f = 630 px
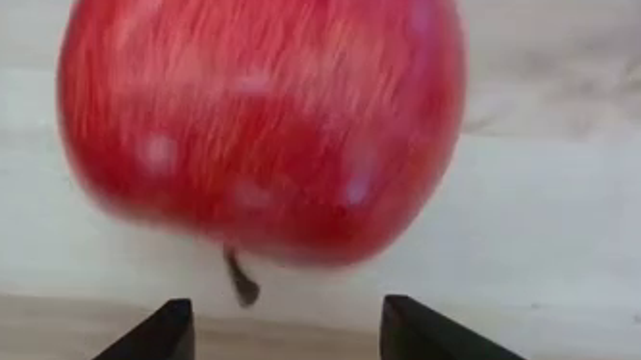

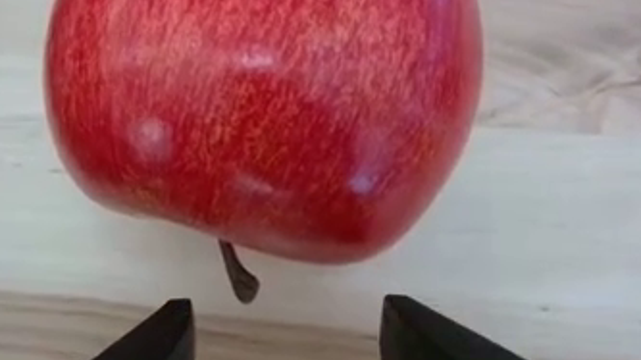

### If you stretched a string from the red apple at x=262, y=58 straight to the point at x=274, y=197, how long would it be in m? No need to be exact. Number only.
0.02

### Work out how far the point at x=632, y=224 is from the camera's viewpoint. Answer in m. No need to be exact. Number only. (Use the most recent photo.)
0.17

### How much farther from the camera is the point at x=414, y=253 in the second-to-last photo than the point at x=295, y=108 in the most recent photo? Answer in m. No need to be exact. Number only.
0.08

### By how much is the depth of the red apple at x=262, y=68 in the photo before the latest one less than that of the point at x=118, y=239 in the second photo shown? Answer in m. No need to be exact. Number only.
0.06

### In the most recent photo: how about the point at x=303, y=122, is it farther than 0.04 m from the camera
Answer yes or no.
Yes

